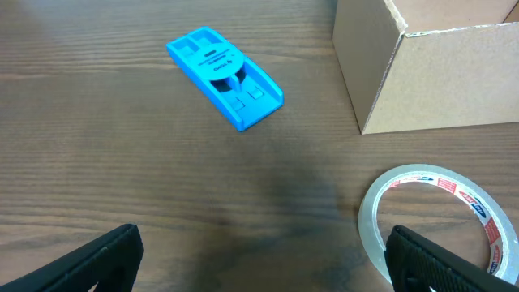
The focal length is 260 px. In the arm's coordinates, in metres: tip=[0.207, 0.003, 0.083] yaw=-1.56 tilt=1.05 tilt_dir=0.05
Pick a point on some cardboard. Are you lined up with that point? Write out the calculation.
Cardboard: pixel (431, 79)
Going straight down, the gripper lands at: (269, 276)
Gap right in the image ≈ 0.112 m
Gap up in the image ≈ 0.111 m
Image right, in the arm's axes = (cos(yaw), sin(yaw)) = (cos(-1.56), sin(-1.56)) = (0.011, -1.000)
Image up, in the arm's axes = (-sin(yaw), cos(yaw)) = (1.000, 0.011)
Move = gap right × image right + gap up × image up = 0.112 × (0.011, -1.000) + 0.111 × (1.000, 0.011) = (0.112, -0.111) m
Target = tip + move = (0.207, 0.003) + (0.112, -0.111) = (0.319, -0.108) m
Distance to move = √(0.112² + (-0.111)²) = 0.158 m
Lined up (within 0.02 m)? 0.158 ≥ 0.02, so no
